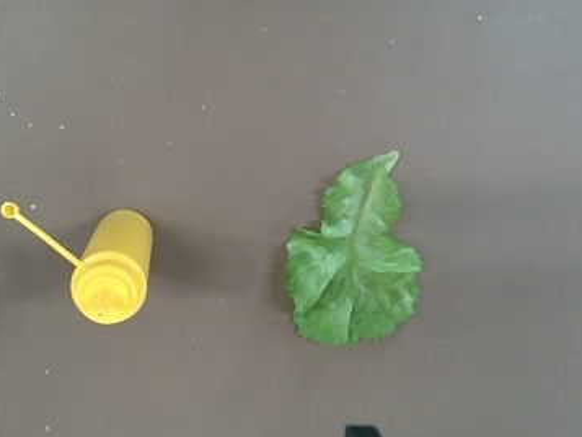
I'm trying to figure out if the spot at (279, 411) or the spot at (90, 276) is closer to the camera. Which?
From the camera's viewpoint, the closer of the spot at (279, 411) and the spot at (90, 276) is the spot at (90, 276).
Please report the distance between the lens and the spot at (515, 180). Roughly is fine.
In this image, the depth of the spot at (515, 180) is roughly 557 millimetres.
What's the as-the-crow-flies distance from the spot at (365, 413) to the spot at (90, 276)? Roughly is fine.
The vector from the spot at (365, 413) to the spot at (90, 276) has a length of 315 millimetres.
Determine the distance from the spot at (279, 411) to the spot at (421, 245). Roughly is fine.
The actual distance between the spot at (279, 411) and the spot at (421, 245) is close to 193 millimetres.
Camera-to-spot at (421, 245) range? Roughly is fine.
The camera sees the spot at (421, 245) at a depth of 557 millimetres.
